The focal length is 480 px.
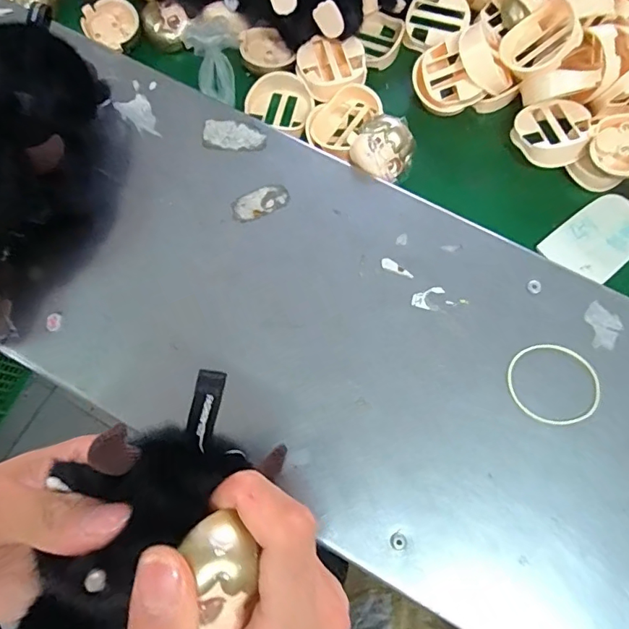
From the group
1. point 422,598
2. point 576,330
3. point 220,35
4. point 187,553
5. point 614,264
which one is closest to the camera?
point 187,553

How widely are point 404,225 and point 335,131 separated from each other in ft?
0.36

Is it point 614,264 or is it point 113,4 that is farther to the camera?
point 113,4

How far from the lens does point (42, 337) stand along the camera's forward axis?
326mm

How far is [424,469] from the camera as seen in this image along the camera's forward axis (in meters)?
0.30

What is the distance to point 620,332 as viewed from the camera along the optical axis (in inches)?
12.78

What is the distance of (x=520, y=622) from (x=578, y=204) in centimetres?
29.5

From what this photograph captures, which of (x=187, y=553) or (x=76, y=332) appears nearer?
(x=187, y=553)

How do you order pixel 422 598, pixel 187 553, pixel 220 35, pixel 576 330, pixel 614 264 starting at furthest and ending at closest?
pixel 220 35
pixel 614 264
pixel 576 330
pixel 422 598
pixel 187 553

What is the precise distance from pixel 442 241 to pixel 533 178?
0.356 feet

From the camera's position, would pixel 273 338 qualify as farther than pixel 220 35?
No

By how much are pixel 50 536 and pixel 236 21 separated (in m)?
0.41

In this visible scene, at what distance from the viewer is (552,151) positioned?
1.191 feet

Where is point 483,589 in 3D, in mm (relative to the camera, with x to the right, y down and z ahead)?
(98, 160, 281)

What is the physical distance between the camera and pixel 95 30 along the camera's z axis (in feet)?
1.39

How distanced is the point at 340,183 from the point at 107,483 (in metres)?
0.26

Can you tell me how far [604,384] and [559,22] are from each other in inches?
10.75

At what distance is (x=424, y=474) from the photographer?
0.994 feet

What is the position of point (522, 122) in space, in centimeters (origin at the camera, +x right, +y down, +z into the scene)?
(16.3, -15.1, 37.9)

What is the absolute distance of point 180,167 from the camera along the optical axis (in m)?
0.37

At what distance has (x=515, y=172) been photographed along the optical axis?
1.281 ft

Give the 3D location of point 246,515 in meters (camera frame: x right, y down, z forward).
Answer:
(-0.024, 0.072, 0.173)

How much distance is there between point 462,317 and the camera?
0.33 m
